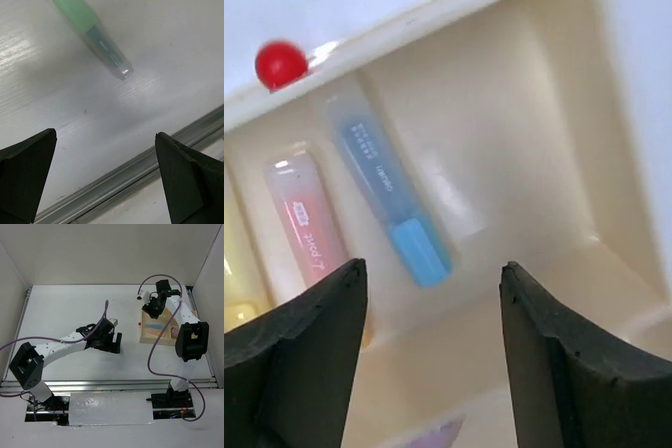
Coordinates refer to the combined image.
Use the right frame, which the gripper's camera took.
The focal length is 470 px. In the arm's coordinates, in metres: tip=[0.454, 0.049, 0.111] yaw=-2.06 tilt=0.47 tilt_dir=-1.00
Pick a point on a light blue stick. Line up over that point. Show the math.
Light blue stick: at (384, 187)
Going straight down, the gripper lands at: (394, 167)
Error right in the image: about -0.006 m
Error up in the image: about -0.009 m
Image right, in the arm's axes = (cos(yaw), sin(yaw)) = (cos(-2.06), sin(-2.06)) = (-0.470, -0.883)
Image up, in the arm's axes = (-sin(yaw), cos(yaw)) = (0.883, -0.470)
Move = error right * image right + error up * image up = -0.006 * (-0.470, -0.883) + (-0.009) * (0.883, -0.470) = (-0.005, 0.010) m
New position = tip + move = (0.454, 0.049) + (-0.005, 0.010) = (0.449, 0.059) m
Distance to move = sqrt((-0.005)^2 + 0.010^2) = 0.011 m
Lined up to begin with (within 0.02 m)? 0.011 < 0.02, so yes
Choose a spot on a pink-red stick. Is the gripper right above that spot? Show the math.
Pink-red stick: at (302, 220)
Going straight down, the gripper lands at: (394, 167)
Error right in the image: about -0.047 m
Error up in the image: about -0.026 m
Image right, in the arm's axes = (cos(yaw), sin(yaw)) = (cos(-2.06), sin(-2.06)) = (-0.470, -0.883)
Image up, in the arm's axes = (-sin(yaw), cos(yaw)) = (0.883, -0.470)
Move = error right * image right + error up * image up = -0.047 * (-0.470, -0.883) + (-0.026) * (0.883, -0.470) = (-0.001, 0.054) m
New position = tip + move = (0.454, 0.049) + (-0.001, 0.054) = (0.453, 0.103) m
Distance to move = sqrt((-0.001)^2 + 0.054^2) = 0.054 m
Lined up (within 0.02 m)? 0.054 >= 0.02, so no
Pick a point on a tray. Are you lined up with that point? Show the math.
Tray: at (536, 106)
Going straight down, the gripper lands at: (394, 167)
Error right in the image: about 0.074 m
Error up in the image: about 0.025 m
Image right, in the arm's axes = (cos(yaw), sin(yaw)) = (cos(-2.06), sin(-2.06)) = (-0.470, -0.883)
Image up, in the arm's axes = (-sin(yaw), cos(yaw)) = (0.883, -0.470)
Move = error right * image right + error up * image up = 0.074 * (-0.470, -0.883) + 0.025 * (0.883, -0.470) = (-0.013, -0.077) m
New position = tip + move = (0.454, 0.049) + (-0.013, -0.077) = (0.441, -0.028) m
Distance to move = sqrt((-0.013)^2 + (-0.077)^2) = 0.078 m
Lined up (within 0.02 m)? 0.078 >= 0.02, so no
